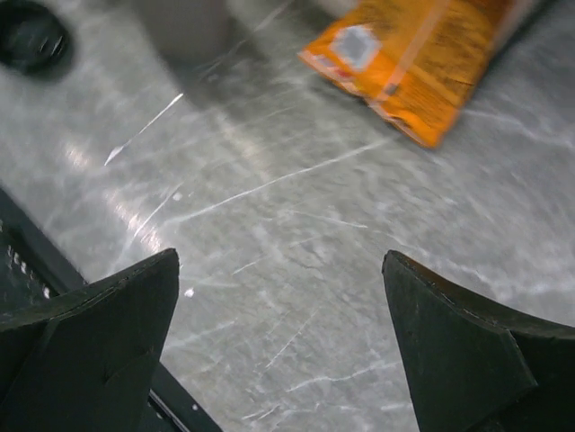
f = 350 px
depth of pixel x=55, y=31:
395mm
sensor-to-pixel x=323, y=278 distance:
392mm
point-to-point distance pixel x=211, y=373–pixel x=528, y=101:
480mm
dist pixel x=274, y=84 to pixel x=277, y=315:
263mm
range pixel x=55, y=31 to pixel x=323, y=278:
411mm
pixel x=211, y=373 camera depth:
381mm
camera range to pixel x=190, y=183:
398mm
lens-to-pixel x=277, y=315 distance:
387mm
